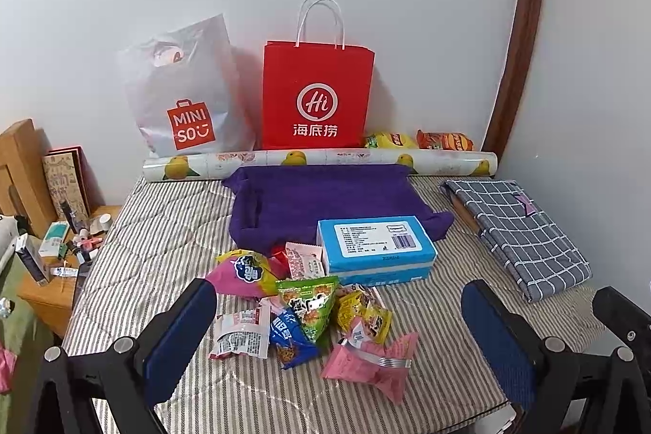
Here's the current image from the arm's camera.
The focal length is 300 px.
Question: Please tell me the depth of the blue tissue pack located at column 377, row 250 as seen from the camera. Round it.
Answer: about 39 cm

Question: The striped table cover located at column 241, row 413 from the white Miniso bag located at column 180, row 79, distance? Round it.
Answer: about 54 cm

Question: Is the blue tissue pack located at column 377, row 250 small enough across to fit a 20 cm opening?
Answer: yes

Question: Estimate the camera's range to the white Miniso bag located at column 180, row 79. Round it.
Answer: about 46 cm

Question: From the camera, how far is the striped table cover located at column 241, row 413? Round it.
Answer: about 23 cm

